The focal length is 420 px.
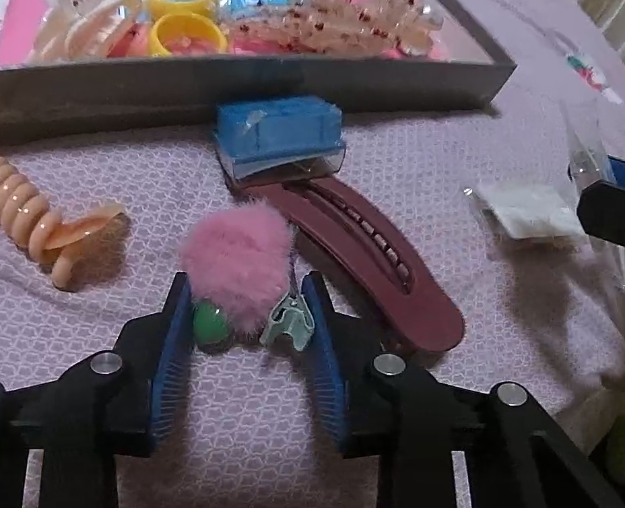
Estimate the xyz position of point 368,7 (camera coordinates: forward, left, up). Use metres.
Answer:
(0.187, -0.034, 0.125)

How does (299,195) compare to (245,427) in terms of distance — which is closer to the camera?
(245,427)

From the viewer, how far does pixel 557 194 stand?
0.216m

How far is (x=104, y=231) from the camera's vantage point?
117 mm

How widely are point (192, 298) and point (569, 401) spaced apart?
18.4 cm

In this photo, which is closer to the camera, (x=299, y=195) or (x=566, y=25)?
(x=299, y=195)

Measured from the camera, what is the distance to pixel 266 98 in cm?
15.8

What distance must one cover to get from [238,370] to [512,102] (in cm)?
26.7

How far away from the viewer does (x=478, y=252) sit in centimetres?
18.3

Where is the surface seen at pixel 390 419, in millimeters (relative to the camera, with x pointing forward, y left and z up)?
(75, -16, -32)

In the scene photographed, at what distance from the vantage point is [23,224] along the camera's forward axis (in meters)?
0.104

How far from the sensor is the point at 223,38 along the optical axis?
0.554 feet

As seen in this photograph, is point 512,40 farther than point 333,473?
Yes

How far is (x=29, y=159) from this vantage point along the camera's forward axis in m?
0.124

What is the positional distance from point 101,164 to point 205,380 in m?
0.085

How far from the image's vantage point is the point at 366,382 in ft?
0.271

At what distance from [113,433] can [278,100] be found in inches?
5.21
